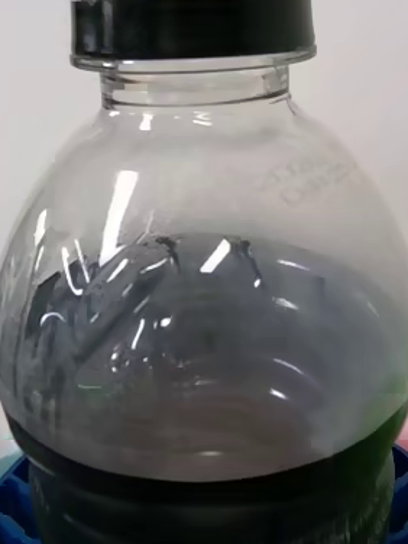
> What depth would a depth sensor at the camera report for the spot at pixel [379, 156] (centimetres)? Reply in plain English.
The camera's distance to the spot at pixel [379, 156] comes out to 29 cm.
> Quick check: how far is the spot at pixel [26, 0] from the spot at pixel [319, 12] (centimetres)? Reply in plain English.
Between the spot at pixel [26, 0] and the spot at pixel [319, 12], the distance is 26 cm.
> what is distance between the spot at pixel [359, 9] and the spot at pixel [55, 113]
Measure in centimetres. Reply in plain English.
Measured in 3D, the distance from the spot at pixel [359, 9] to the spot at pixel [55, 113] is 28 cm.
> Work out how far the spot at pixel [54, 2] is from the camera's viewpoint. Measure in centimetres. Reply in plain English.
The image puts the spot at pixel [54, 2] at a depth of 41 cm.
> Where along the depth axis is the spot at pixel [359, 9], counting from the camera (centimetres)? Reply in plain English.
The z-distance from the camera to the spot at pixel [359, 9] is 27 cm.
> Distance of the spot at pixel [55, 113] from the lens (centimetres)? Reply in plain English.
Seen from the camera, the spot at pixel [55, 113] lies at a depth of 47 cm.
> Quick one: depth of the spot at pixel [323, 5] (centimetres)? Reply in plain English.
The depth of the spot at pixel [323, 5] is 28 cm.
